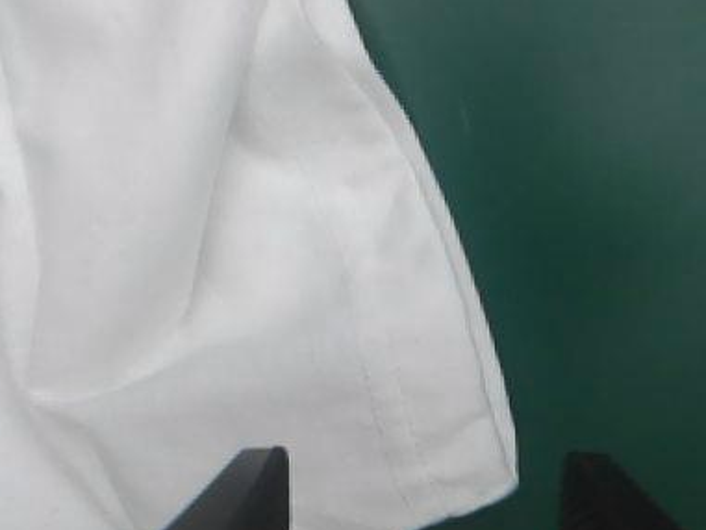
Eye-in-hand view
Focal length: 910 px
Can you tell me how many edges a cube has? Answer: A cube has twelve edges.
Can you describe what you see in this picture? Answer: A piece of white fabric with folds and a stitched edge lies on a dark green surface, with two dark gripper fingertips showing at the bottom.
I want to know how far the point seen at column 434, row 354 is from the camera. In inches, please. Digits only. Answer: 7.2
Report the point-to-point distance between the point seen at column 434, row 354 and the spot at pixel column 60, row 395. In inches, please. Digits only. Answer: 3.1
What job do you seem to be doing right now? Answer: I seem to be handling a piece of cloth, perhaps to grasp, fold or straighten it, though the exact task isn't clear.
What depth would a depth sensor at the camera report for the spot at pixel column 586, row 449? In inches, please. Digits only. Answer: 8.0
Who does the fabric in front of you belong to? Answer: I can't tell from the image who owns it.
